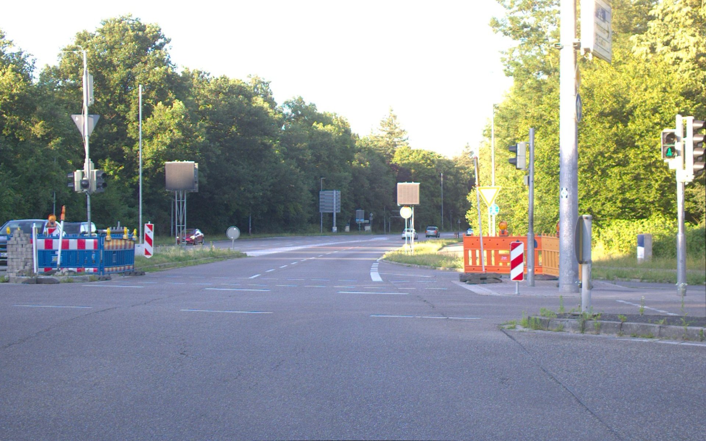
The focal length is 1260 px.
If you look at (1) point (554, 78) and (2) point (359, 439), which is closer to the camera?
(2) point (359, 439)

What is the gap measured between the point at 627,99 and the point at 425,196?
14276 mm

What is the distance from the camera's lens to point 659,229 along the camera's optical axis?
4698cm

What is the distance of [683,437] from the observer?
8277 mm

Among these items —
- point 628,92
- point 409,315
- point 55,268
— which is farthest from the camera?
point 628,92

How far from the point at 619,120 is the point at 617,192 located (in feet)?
10.5

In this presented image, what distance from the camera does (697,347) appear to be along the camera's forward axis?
1362 cm

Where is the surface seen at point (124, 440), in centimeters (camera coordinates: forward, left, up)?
(808, 145, -143)

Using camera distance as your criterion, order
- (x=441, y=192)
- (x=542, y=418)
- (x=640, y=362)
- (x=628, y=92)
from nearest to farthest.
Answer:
(x=542, y=418) → (x=640, y=362) → (x=628, y=92) → (x=441, y=192)

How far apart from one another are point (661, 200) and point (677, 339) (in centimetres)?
3723

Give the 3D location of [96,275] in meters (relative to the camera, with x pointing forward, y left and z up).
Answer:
(29.49, 5.94, -1.39)

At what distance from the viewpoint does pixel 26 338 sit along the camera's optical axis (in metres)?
14.3

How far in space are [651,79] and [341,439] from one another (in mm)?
48284

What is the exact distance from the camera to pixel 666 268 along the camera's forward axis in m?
36.0

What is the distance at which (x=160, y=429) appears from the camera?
8450mm

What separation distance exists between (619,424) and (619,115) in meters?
46.2

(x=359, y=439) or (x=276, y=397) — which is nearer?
(x=359, y=439)

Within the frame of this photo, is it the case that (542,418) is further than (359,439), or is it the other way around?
(542,418)

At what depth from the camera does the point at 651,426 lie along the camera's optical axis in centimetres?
862

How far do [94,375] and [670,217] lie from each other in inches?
1609

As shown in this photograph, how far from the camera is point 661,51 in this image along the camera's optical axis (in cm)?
5625

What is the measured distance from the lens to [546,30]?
235 ft

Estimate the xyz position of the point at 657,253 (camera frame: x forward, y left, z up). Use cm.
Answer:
(4401, -1071, -130)
